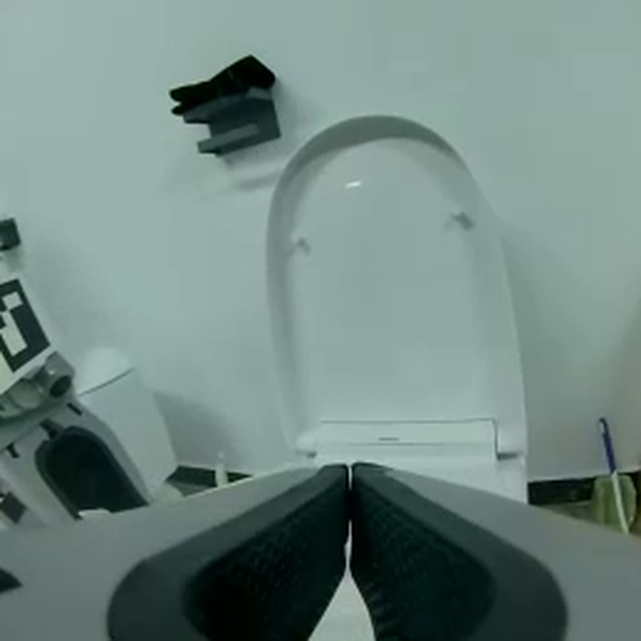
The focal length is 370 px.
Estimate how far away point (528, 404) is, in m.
0.77
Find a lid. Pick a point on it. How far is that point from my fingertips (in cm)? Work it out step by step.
Where the fingertips would meet: at (333, 451), depth ~ 10.7 cm
Lid: at (389, 303), depth ~ 56.6 cm
Forward = object depth - fingertip depth = 56.6 - 10.7 = 45.9 cm
Right of the fingertips ~ 5.7 cm
Down from the fingertips ~ -1.2 cm
Total distance = sqrt(forward**2 + right**2 + down**2) = sqrt(45.9**2 + 5.7**2 + (-1.2)**2) = 46.3 cm
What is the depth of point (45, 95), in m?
0.88
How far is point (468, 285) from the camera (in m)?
0.53
